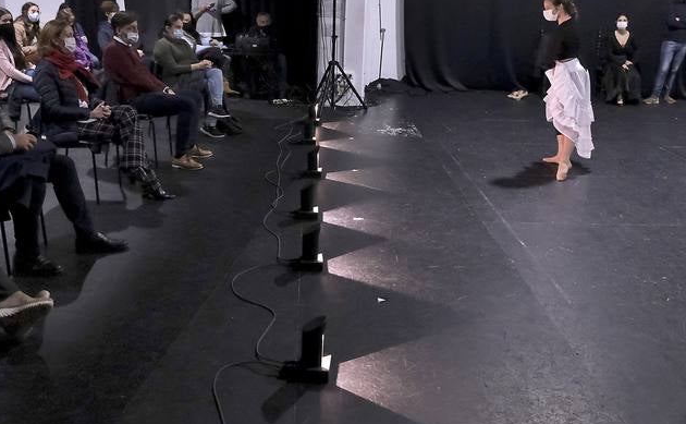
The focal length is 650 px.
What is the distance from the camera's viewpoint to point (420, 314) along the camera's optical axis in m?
2.74

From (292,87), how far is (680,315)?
17.8ft

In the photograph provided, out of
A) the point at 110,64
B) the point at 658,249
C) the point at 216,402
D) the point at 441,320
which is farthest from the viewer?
the point at 110,64

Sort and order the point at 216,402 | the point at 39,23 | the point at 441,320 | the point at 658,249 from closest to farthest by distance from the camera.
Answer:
the point at 216,402, the point at 441,320, the point at 658,249, the point at 39,23

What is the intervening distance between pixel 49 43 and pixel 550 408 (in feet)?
10.5

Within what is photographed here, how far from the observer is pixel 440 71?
25.2 feet

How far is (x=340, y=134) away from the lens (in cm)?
560

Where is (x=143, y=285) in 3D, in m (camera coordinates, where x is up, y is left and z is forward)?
(-0.30, 0.89, 2.90)

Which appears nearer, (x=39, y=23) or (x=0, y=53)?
(x=0, y=53)

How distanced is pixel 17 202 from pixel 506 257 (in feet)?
7.53

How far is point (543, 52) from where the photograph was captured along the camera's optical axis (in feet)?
23.0

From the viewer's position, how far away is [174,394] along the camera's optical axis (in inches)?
86.3

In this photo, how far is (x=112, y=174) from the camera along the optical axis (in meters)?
4.40

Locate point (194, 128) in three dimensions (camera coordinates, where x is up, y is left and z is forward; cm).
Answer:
(62, 107, 456)

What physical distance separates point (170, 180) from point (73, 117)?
2.72ft

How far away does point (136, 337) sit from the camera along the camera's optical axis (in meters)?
2.50

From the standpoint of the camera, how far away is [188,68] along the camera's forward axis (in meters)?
4.89

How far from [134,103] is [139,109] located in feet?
0.19

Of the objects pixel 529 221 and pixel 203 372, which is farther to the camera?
pixel 529 221

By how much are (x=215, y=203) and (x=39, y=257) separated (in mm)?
1154

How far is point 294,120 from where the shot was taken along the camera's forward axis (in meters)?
6.16

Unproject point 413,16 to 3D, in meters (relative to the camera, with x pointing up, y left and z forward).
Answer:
(2.34, -0.83, 7.47)
